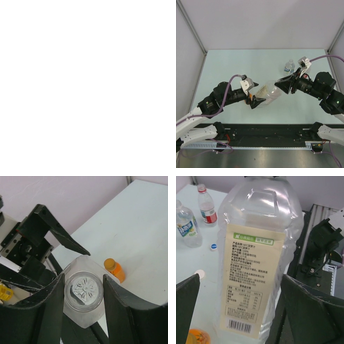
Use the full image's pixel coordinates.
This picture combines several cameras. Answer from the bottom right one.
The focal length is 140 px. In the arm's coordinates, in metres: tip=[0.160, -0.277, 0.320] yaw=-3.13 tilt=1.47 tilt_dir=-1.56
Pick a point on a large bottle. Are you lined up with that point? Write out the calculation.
Large bottle: pixel (257, 218)
Spot straight below the gripper: (239, 277)
Offset right in the image ≈ 0.018 m
Offset up in the image ≈ 0.026 m
Image right, in the arm's axes = (cos(yaw), sin(yaw)) = (cos(-3.13), sin(-3.13)) = (-1.000, -0.012)
Image up, in the arm's axes = (-sin(yaw), cos(yaw)) = (0.012, -1.000)
Move = offset right × image right + offset up × image up = 0.018 × (-1.000, -0.012) + 0.026 × (0.012, -1.000) = (-0.018, -0.026) m
Target = tip + move = (0.160, -0.277) + (-0.018, -0.026) = (0.142, -0.303) m
Length of the move = √((-0.018)² + (-0.026)²) = 0.032 m
Lined up (within 0.02 m)? 0.032 ≥ 0.02, so no
